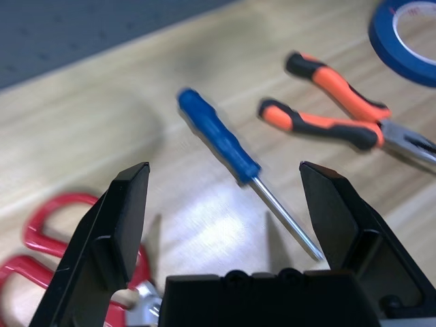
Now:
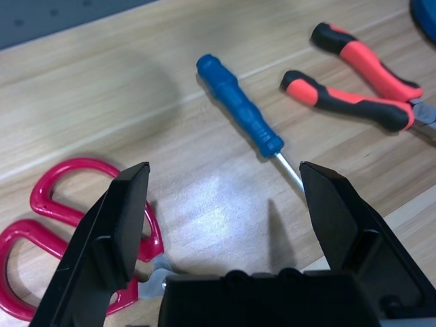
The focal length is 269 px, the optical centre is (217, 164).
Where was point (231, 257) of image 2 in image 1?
hidden
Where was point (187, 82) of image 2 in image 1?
[169, 115]
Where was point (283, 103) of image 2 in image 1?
[259, 130]
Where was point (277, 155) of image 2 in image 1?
[255, 180]
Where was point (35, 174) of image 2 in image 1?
[27, 210]
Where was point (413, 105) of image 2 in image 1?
[380, 125]
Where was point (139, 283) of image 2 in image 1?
[126, 311]
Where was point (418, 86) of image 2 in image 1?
[385, 106]
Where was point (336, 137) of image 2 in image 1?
[312, 159]
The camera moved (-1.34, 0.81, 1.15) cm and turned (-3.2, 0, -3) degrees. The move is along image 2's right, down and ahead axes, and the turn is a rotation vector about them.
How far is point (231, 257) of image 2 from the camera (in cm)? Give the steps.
In image 1: hidden, so can't triangulate
Estimated depth ~ 16.4 cm
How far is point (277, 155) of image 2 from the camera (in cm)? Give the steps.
In image 1: (255, 180)
Lens distortion: small
With the camera's turn undone = (255, 180) rotated by (3.2, 0, 3) degrees = (254, 167)
Shift in x = 254 - 277 = -23 px
Pixels from centre = 254 - 217 = 37 px
Depth = (focal length * move right - pixels from centre * move ahead) / shift = (269 * (-1.34) - 37 * 1.15) / (-23) = (-360.46 - 42.55) / (-23) = -403.01 / (-23) = 17.5 cm
